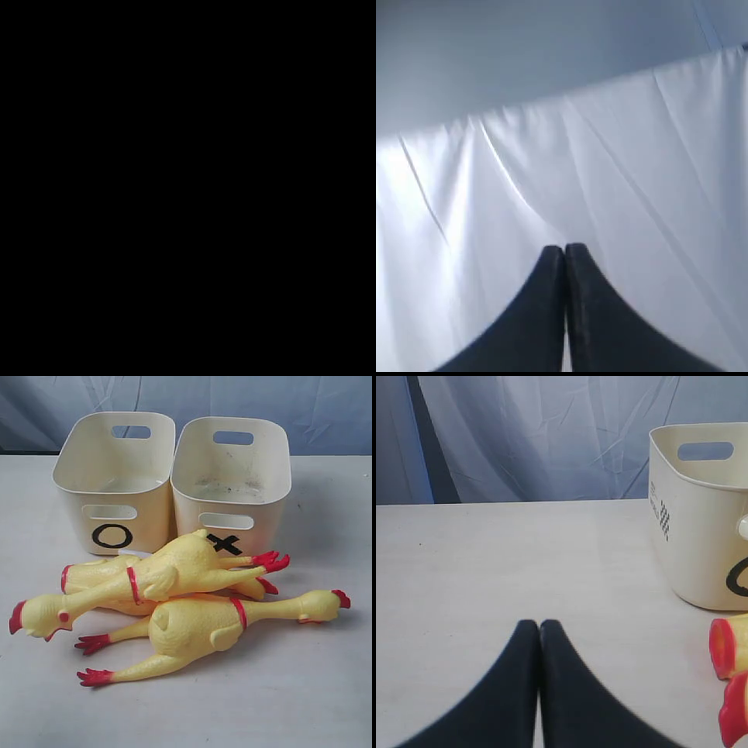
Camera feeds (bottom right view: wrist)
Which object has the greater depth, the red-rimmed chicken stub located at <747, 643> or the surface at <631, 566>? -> The surface at <631, 566>.
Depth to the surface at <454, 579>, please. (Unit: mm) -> Around 499 mm.
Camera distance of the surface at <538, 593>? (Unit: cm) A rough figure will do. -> Around 47 cm.
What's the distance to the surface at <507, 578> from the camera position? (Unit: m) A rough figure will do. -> Around 0.50 m.
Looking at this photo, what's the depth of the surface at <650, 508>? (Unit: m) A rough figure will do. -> Around 0.54 m.
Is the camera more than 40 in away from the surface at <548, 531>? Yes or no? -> No.
